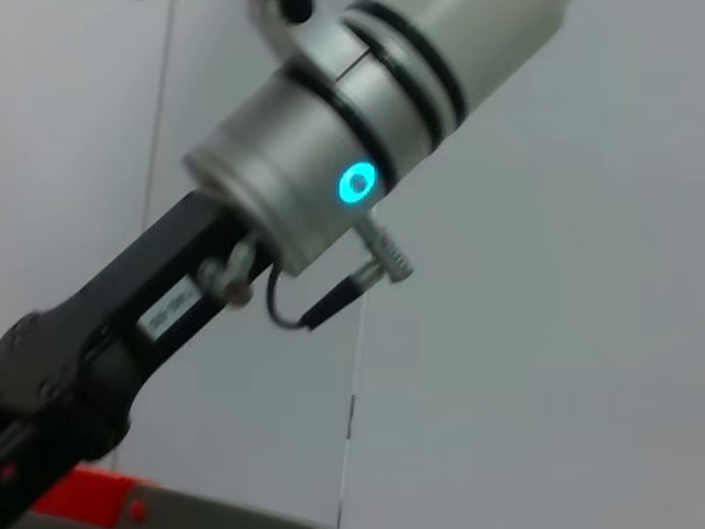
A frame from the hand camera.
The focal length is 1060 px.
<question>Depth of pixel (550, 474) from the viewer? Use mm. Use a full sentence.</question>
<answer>Pixel (550, 474) appears at a camera distance of 950 millimetres.</answer>
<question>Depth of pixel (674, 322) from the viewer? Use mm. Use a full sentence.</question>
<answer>Pixel (674, 322) appears at a camera distance of 918 millimetres.</answer>
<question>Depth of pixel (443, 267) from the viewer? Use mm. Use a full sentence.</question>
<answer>Pixel (443, 267) appears at a camera distance of 1011 millimetres.</answer>
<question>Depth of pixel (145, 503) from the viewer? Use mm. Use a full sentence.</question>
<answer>Pixel (145, 503) appears at a camera distance of 466 millimetres.</answer>
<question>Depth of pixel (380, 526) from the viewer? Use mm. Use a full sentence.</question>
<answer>Pixel (380, 526) appears at a camera distance of 1014 millimetres.</answer>
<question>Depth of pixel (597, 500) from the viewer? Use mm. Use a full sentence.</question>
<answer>Pixel (597, 500) appears at a camera distance of 931 millimetres.</answer>
